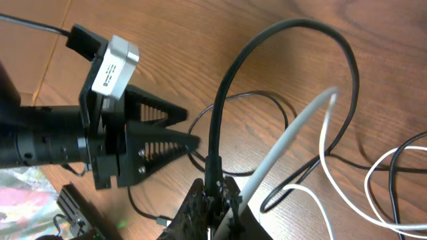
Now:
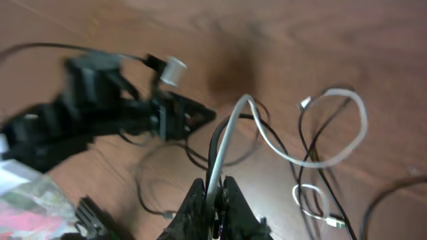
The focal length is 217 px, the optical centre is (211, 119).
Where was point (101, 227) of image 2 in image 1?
[84, 223]
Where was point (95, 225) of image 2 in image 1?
[78, 219]
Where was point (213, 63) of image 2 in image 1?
[228, 40]
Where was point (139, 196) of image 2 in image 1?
[128, 193]
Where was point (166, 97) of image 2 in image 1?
moved
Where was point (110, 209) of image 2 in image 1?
[96, 202]
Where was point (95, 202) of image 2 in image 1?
[80, 191]
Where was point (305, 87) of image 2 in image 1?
[354, 88]
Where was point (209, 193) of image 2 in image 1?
on the gripper
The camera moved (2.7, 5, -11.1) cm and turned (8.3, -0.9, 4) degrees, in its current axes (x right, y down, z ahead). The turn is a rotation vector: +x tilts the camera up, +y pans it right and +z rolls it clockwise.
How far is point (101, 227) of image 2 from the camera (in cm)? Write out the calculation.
Same point in image 1: (84, 223)
Lens distortion: small
With the camera's turn undone = (84, 223) rotated by (-8.3, 0.9, -4) degrees = (87, 273)
Disparity in y = 273 - 227 = 46 px
Pixels from centre = 273 - 119 = 154 px
Depth = (focal length · move down - pixels from centre · move ahead) / disparity = (217 · 5 - 154 · (-11.1)) / 46 = (1085 - (-1709.4)) / 46 = 2794.4 / 46 = 60.7 cm
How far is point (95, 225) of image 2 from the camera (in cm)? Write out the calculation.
Same point in image 1: (78, 219)
Lens distortion: small
With the camera's turn undone = (78, 219) rotated by (-8.3, 0.9, -4) degrees = (80, 269)
Disparity in y = 269 - 225 = 44 px
Pixels from centre = 269 - 119 = 150 px
Depth = (focal length · move down - pixels from centre · move ahead) / disparity = (217 · 5 - 150 · (-11.1)) / 44 = (1085 - (-1665)) / 44 = 2750 / 44 = 62.5 cm
